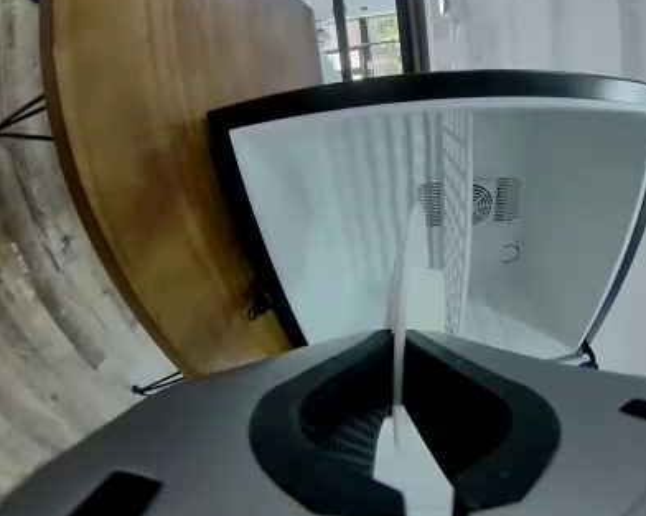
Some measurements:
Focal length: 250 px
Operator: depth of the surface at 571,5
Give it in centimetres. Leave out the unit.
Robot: 112.9
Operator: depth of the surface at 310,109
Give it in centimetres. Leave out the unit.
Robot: 20.1
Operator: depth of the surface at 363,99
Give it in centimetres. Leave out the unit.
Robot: 18.2
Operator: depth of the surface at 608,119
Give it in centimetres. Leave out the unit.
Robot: 13.2
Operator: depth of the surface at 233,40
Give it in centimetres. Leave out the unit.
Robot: 27.8
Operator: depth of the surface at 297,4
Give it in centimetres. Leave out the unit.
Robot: 44.3
